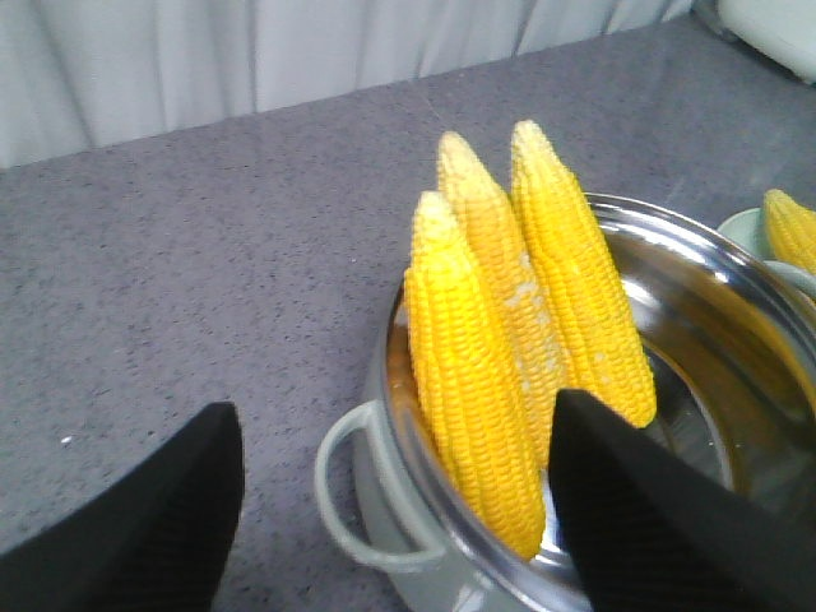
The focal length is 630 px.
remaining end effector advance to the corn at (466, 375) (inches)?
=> Looks like 5.6 in.
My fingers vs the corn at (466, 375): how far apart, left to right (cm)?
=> 3.4 cm to the right, roughly.
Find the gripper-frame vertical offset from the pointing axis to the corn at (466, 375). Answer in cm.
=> It's 7.0 cm down in the gripper's frame.
